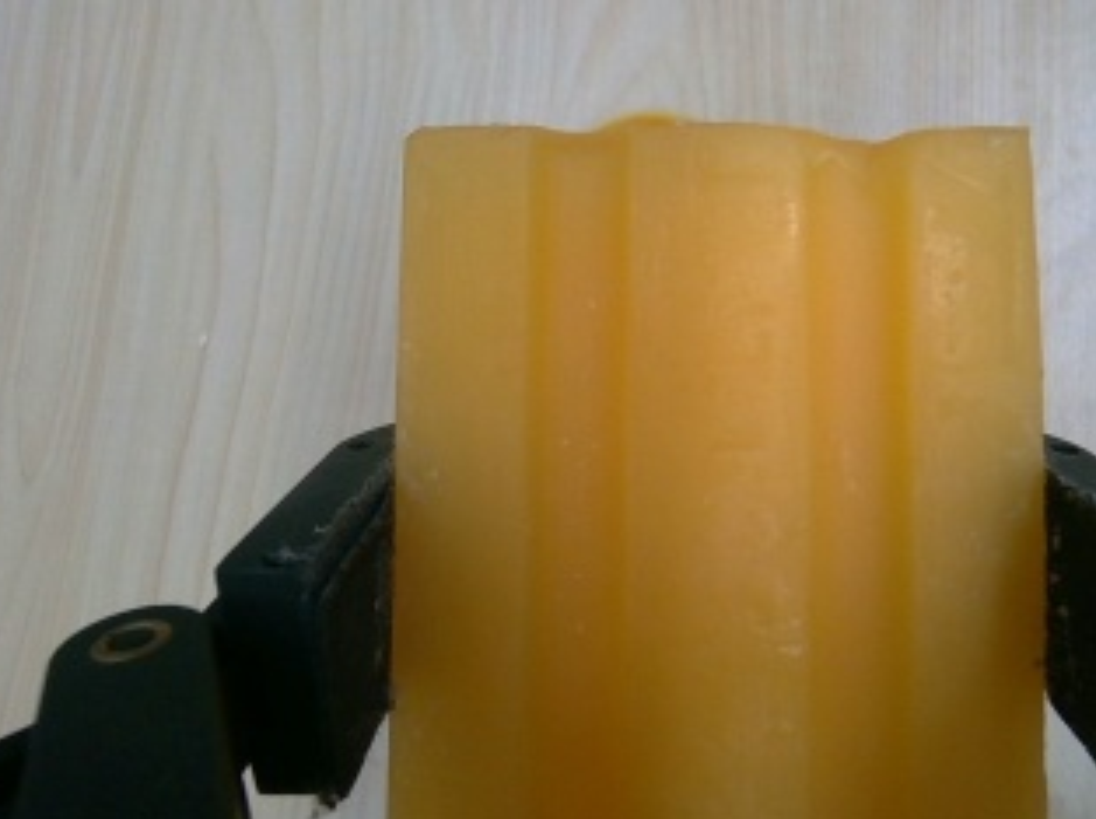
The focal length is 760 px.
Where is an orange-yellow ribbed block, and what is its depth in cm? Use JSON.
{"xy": [719, 628], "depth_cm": 7.3}
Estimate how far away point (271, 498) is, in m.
0.22
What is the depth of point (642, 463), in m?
0.07
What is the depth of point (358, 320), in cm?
22.5
